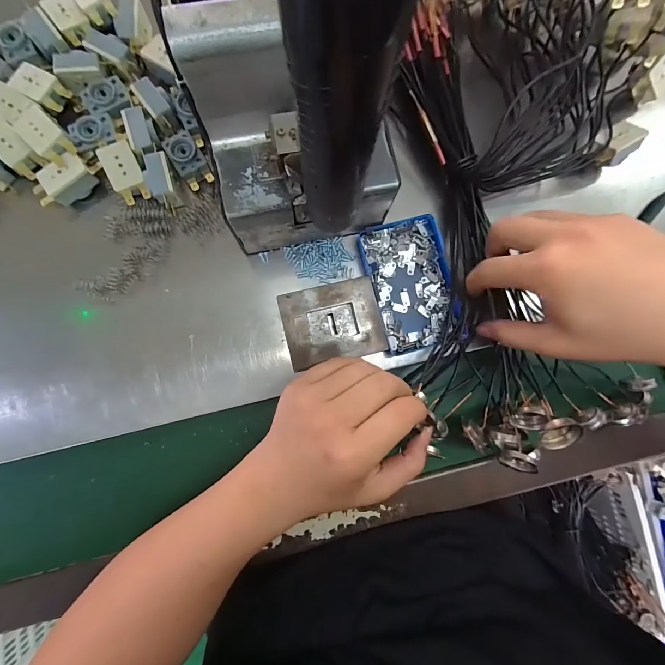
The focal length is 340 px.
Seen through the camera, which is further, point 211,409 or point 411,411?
point 211,409

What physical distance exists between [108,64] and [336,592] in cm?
48.6

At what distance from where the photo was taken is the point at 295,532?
0.301 m

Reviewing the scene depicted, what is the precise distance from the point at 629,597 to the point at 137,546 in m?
1.051

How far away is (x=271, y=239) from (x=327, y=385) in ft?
0.422

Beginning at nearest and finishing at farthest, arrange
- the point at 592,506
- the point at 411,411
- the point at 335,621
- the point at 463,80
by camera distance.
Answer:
the point at 411,411 < the point at 335,621 < the point at 463,80 < the point at 592,506

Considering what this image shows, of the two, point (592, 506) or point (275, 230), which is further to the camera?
point (592, 506)

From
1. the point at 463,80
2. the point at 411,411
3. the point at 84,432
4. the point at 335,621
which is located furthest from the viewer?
the point at 463,80

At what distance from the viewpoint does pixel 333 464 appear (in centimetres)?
19.4

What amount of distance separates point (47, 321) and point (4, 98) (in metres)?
0.200

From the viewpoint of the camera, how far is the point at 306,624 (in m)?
0.253

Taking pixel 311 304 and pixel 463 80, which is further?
pixel 463 80

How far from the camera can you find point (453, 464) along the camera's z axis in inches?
12.65

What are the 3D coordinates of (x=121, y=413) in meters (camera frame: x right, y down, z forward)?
(-0.176, 0.068, 0.279)

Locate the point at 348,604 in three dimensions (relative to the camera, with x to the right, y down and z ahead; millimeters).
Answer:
(12, 210, 258)

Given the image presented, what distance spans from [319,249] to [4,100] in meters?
0.289

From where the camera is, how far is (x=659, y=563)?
2.533ft

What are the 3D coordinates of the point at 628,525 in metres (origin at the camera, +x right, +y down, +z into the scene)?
(0.738, 0.482, 0.837)

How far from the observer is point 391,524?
30.3cm

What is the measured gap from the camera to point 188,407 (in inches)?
11.19

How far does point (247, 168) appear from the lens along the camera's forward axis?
0.740ft

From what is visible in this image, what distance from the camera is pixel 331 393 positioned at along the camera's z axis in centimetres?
21.1

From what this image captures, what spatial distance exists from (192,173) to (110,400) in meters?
0.206
